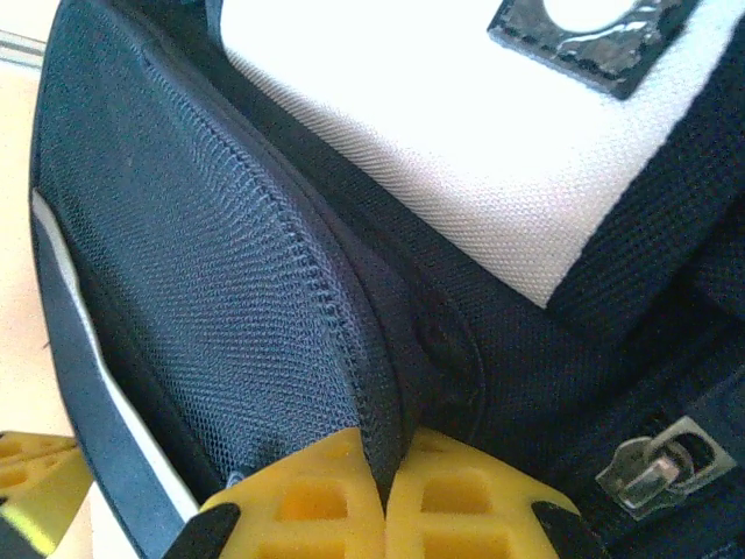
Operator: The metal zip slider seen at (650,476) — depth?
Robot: About 8.3 cm.
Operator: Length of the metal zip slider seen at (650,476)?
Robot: About 2.1 cm.
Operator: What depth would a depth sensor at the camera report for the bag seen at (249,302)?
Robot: About 12.2 cm.
